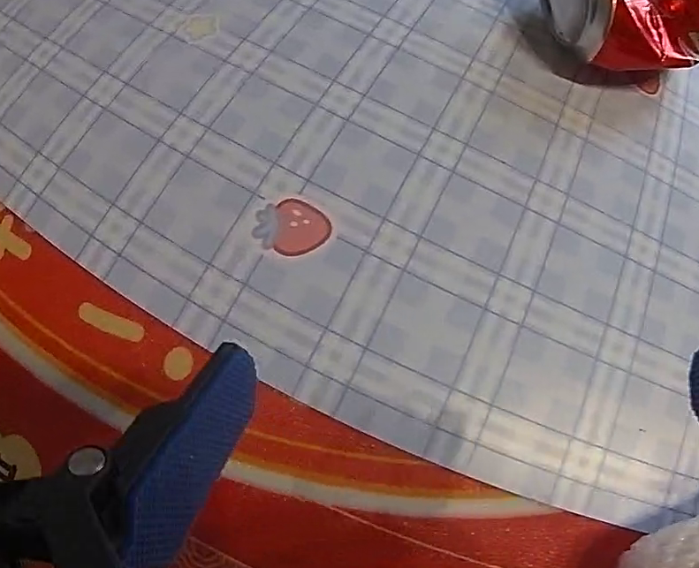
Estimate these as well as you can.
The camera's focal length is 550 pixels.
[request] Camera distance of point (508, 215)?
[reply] about 8.7 in
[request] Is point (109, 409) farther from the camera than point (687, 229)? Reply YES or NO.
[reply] NO
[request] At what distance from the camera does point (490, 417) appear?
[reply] about 7.7 in
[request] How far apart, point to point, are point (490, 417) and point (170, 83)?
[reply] about 7.8 in
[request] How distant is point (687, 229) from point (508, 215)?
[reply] about 3.7 in
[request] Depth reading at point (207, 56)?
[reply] about 9.3 in
